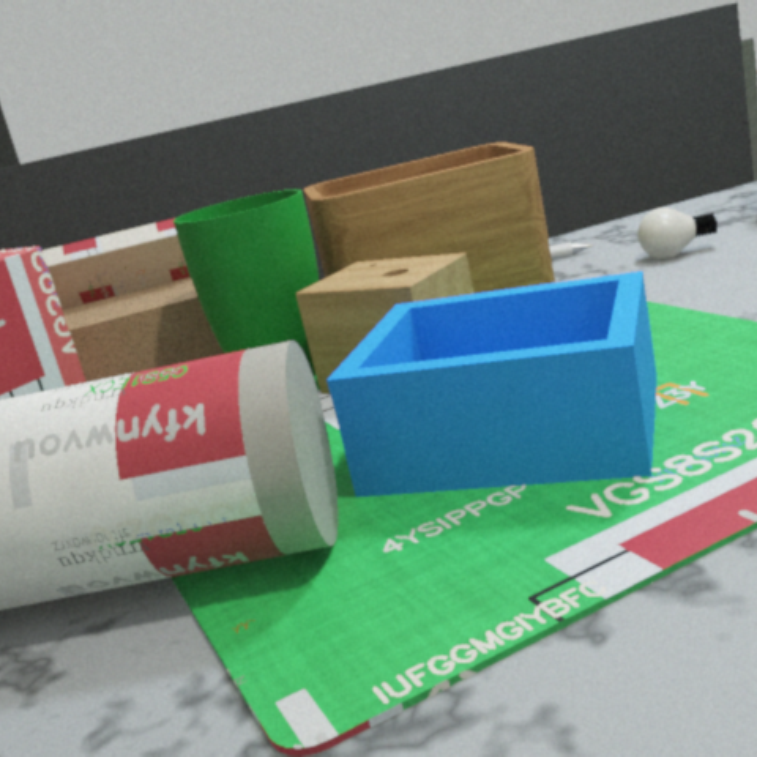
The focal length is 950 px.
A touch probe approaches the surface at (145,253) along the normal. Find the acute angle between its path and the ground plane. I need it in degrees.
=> ~37°
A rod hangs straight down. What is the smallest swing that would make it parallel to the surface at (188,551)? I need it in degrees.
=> ~28°
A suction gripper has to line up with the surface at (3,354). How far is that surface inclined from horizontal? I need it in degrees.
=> ~90°
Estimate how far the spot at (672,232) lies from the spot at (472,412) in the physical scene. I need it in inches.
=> ~12 in
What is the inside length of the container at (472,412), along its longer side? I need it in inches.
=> ~4 in
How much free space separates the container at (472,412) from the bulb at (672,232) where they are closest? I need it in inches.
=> ~8 in
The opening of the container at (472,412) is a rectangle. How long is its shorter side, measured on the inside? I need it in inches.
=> ~3 in
